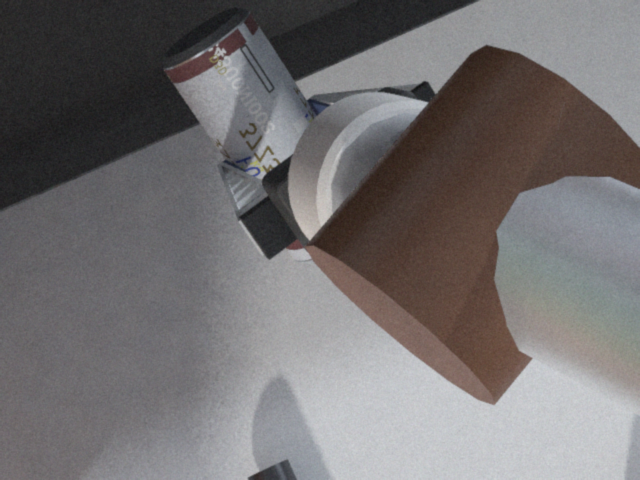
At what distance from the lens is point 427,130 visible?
0.46 metres

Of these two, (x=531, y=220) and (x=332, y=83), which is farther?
(x=332, y=83)

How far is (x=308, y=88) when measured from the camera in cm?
87.6

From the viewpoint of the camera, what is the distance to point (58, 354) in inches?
33.34

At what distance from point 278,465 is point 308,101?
22.6 centimetres

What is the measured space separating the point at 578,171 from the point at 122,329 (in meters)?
0.47

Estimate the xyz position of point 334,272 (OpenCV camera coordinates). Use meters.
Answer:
(0.005, 0.011, 0.474)

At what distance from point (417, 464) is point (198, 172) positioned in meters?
0.23

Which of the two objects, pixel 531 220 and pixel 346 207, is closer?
pixel 531 220

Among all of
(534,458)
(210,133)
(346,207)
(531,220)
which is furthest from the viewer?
(534,458)

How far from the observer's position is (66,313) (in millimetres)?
851

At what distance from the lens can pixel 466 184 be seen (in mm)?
436

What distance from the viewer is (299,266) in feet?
2.81

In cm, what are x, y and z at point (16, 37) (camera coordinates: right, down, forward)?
(-16.0, -10.6, 71.9)

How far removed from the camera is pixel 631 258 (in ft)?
1.33

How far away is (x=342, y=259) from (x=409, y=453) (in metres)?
0.42

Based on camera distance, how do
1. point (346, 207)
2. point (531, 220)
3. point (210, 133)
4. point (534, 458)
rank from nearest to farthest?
point (531, 220) < point (346, 207) < point (210, 133) < point (534, 458)

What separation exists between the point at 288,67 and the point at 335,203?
46.6 cm

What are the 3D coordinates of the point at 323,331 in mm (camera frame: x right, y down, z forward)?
(2, 57, 848)

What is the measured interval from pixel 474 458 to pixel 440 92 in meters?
0.41

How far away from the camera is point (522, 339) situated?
43.7cm

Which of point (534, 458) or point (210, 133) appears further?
point (534, 458)

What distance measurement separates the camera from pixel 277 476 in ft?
2.65
